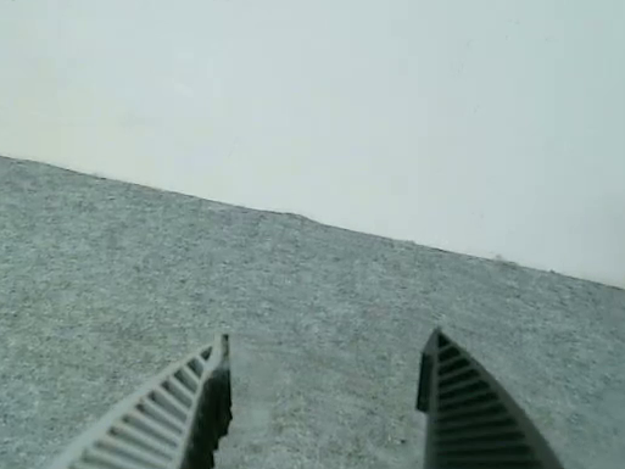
the surface at (381, 320) depth from viewpoint: 33.8 cm
distance from camera to the surface at (481, 441): 9.1 cm
distance from the surface at (44, 38) to the surface at (481, 441): 41.2 cm
the surface at (44, 38)-the surface at (441, 392) closer to camera: the surface at (441, 392)
camera range to the surface at (18, 82): 41.1 cm
direct distance the surface at (235, 401)–the surface at (381, 320): 10.7 cm
Euclidean the surface at (141, 141)–the surface at (18, 82): 10.1 cm
the surface at (141, 141) depth from viewpoint: 42.1 cm
